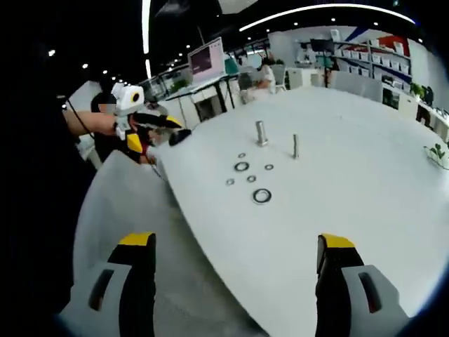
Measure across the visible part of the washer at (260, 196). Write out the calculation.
True size ~ 3.2 cm
Edge pixels: (252, 196), (271, 196)
Size in pixels = 271 - 252 = 19 px
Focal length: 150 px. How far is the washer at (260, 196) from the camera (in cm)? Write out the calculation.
Distance = focal length * true size / size in pixels = 150 * 3.2 / 19 = 25.3 cm
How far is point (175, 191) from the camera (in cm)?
32.5
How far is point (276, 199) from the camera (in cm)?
24.1
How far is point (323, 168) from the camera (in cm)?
26.2
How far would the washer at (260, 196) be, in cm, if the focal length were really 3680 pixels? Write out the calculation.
Distance = focal length * true size / size in pixels = 3680 * 3.2 / 19 = 619.8 cm
